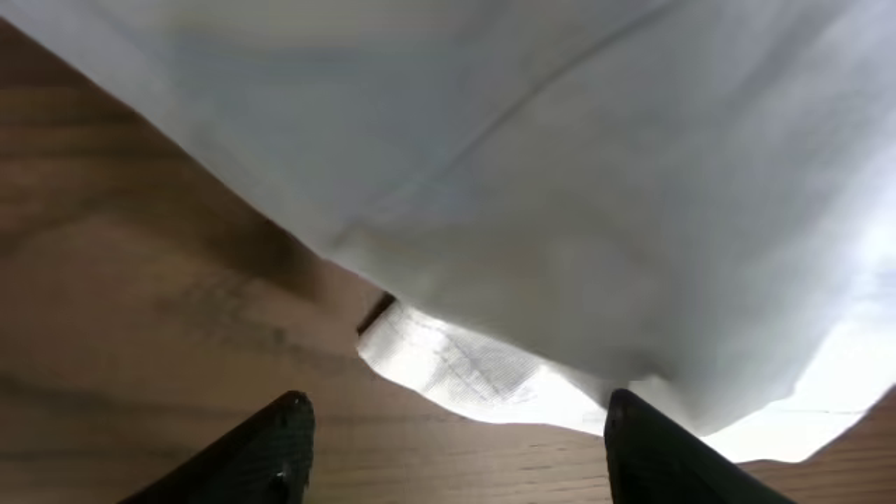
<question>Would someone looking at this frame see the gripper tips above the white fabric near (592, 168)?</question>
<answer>No.</answer>
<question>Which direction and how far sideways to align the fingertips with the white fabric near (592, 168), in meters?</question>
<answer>I'd say 0.033 m right.</answer>
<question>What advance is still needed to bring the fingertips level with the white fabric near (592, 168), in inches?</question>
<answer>Roughly 1.2 in ahead of the tips.</answer>
